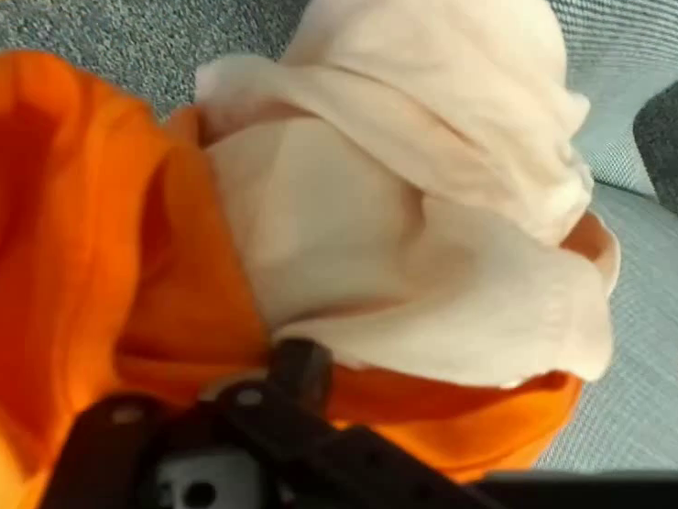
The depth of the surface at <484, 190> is 17.2 centimetres.
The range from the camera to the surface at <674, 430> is 60.2 centimetres.
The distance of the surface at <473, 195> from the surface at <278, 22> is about 88.3 centimetres.
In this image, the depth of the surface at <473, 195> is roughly 17.2 centimetres.
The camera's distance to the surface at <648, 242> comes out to 58.4 centimetres.
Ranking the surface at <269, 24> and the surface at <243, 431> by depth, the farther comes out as the surface at <269, 24>.
